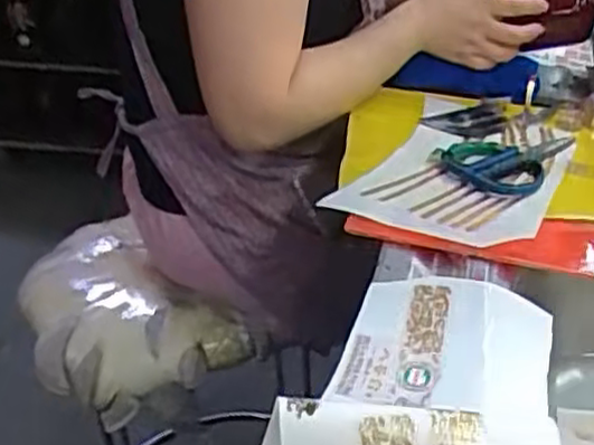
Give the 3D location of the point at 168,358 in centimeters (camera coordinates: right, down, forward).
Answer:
(-13.2, 14.5, 89.2)

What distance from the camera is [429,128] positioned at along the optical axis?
771 millimetres

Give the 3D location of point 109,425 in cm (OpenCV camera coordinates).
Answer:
(-20.0, 22.3, 93.4)

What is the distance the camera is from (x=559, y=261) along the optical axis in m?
0.587

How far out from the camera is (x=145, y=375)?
35.23 inches

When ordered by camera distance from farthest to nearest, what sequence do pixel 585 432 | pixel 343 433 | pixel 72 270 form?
pixel 72 270 > pixel 585 432 > pixel 343 433

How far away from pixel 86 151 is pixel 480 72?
1.268m

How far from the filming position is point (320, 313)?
950 millimetres

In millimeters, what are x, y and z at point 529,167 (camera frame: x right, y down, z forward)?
(211, -51, 704)

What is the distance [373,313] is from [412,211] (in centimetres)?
12.7

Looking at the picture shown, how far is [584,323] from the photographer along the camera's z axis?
2.246ft

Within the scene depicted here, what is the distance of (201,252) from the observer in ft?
2.936

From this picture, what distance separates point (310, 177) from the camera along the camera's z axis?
0.877 m

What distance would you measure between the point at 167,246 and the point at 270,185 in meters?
0.156

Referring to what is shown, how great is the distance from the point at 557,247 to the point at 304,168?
337mm

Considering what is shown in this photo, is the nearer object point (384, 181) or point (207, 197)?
point (384, 181)

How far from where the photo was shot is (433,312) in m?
0.534

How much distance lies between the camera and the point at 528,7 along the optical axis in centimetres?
81.8

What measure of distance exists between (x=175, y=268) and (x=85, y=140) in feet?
3.469

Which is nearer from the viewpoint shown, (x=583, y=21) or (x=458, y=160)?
(x=458, y=160)

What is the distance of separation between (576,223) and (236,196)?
35.8 centimetres

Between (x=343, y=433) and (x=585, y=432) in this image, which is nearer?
(x=343, y=433)

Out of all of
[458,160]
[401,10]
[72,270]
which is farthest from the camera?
[72,270]
